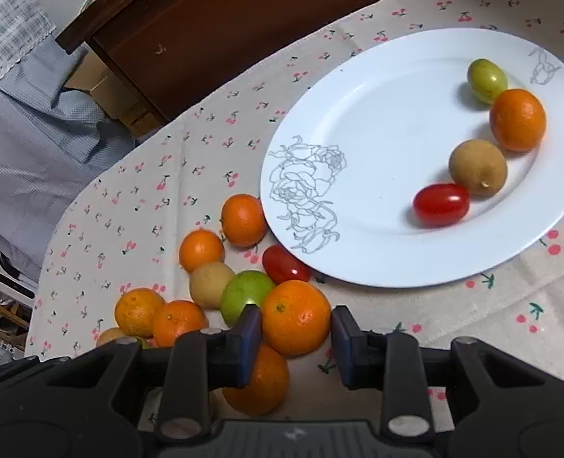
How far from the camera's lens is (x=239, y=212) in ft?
0.73

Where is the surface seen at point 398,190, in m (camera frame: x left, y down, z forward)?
(-0.062, -0.021, 0.199)

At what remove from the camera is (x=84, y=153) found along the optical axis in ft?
1.97

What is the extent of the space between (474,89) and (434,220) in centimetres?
9.1

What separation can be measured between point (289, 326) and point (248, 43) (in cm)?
35.0

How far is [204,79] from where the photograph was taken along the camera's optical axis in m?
0.43

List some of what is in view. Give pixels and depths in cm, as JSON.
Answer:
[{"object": "red tomato", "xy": [439, 205], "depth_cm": 16.3}, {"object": "plate", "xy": [378, 123], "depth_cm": 23.5}, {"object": "tan fruit", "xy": [478, 166], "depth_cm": 15.4}, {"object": "small green fruit", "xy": [486, 81], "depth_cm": 18.3}]

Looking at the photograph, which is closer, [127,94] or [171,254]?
[171,254]

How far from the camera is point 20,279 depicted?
2.527 ft

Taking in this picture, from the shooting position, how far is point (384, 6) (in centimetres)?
32.0

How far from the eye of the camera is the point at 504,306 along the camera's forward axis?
13.8cm

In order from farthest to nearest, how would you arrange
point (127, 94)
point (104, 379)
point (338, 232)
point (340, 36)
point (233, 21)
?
point (127, 94) → point (233, 21) → point (340, 36) → point (338, 232) → point (104, 379)

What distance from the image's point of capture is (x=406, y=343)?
9.1cm

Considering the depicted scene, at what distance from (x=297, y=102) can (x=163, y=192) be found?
0.470ft

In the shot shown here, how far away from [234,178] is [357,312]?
154 mm

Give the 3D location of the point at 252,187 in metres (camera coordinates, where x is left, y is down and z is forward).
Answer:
(0.021, -0.029, 0.272)

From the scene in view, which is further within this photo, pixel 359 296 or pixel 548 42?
pixel 548 42

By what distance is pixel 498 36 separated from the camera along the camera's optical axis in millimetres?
208
